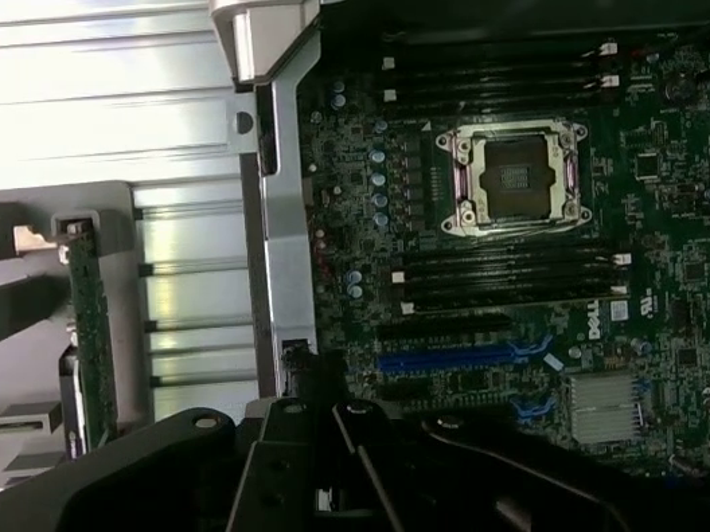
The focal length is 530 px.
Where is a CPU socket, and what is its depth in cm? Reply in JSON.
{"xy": [515, 168], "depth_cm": 34.9}
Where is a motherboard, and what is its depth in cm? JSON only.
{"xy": [511, 196], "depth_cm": 35.0}
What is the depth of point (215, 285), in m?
0.370
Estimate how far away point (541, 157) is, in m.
0.349
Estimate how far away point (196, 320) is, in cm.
37.1
